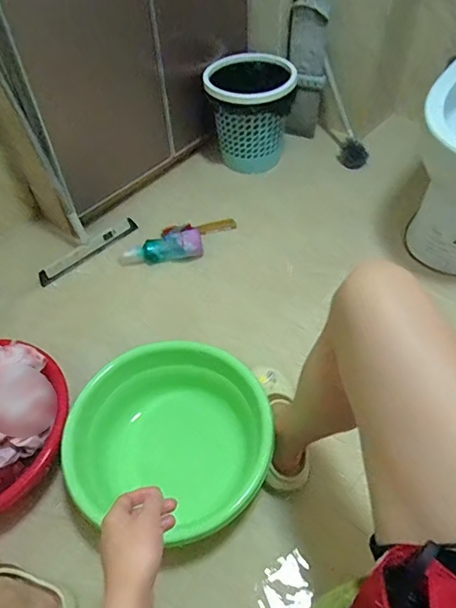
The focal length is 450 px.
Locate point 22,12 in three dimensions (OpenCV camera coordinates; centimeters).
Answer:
(-48.8, -69.0, 107.1)

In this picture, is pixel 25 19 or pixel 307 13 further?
pixel 307 13

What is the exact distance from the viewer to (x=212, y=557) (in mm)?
774

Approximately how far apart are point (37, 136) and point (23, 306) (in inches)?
17.61

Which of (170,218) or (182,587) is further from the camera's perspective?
(170,218)

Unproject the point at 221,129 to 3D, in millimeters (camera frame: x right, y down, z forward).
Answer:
(-19, -503, 1308)

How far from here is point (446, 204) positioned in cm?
104.8

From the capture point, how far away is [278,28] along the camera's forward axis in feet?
4.258

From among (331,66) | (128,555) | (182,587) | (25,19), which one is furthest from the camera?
(331,66)

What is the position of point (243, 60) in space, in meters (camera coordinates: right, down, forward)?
(0.046, -0.705, 1.311)

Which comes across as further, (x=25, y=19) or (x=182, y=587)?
(x=25, y=19)

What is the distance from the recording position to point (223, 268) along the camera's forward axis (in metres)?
1.175

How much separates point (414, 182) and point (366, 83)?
0.543 meters

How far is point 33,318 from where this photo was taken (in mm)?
1189

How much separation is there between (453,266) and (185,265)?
68.8 cm

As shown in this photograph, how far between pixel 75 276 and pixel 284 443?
2.453ft

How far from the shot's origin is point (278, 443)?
78.5 cm

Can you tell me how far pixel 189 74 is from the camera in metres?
1.217

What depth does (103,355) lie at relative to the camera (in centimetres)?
108.5

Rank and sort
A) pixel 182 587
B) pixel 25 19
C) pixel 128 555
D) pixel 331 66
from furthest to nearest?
pixel 331 66 > pixel 25 19 > pixel 182 587 > pixel 128 555

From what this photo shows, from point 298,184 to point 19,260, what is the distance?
82.9 centimetres

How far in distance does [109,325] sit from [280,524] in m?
0.598

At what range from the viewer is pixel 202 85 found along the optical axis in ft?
4.052
